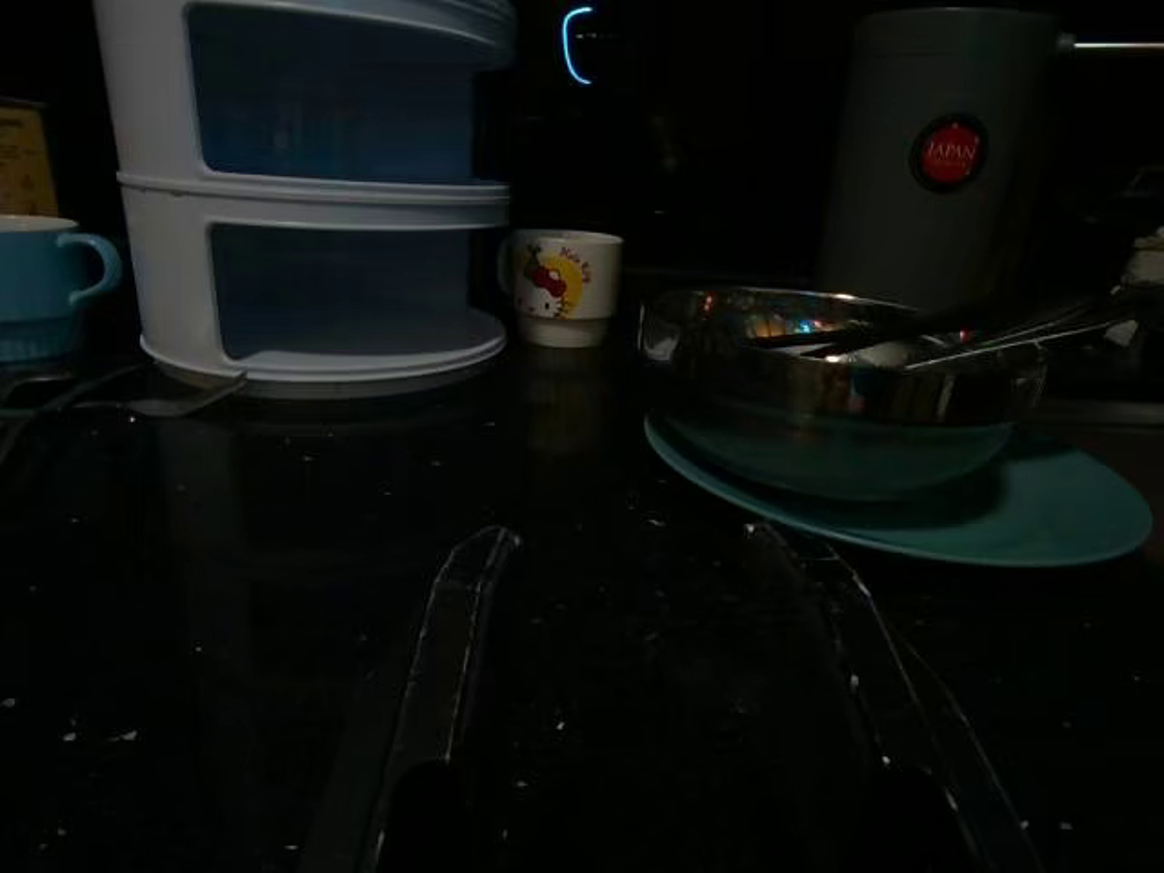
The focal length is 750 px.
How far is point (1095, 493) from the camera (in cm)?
32.9
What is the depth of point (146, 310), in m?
0.424
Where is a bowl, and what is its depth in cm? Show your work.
Location: (855, 426)
Edges: (645, 359), (1013, 430)
Size in pixels = √((1013 - 645)² + (430 - 359)²) = 375 px
Actual size ≈ 15.0 cm
Depth = focal length · actual size / size in pixels = 750 · 15.0 / 375 = 30.0 cm
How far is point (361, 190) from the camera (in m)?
0.390
